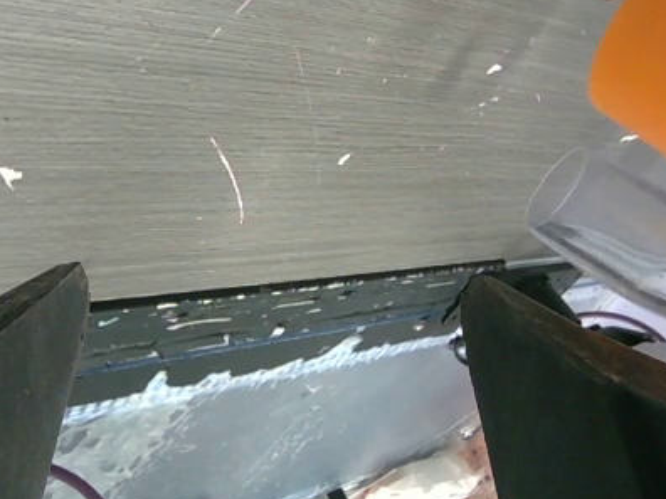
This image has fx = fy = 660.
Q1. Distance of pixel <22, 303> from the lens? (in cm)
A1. ~11.1cm

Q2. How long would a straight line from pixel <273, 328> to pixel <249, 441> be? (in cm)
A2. ~21.0cm

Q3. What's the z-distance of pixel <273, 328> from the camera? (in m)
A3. ~0.518m

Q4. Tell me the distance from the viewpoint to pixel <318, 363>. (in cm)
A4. ~60.9cm

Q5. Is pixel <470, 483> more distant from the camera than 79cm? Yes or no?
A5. yes

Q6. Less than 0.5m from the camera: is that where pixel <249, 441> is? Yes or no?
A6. no

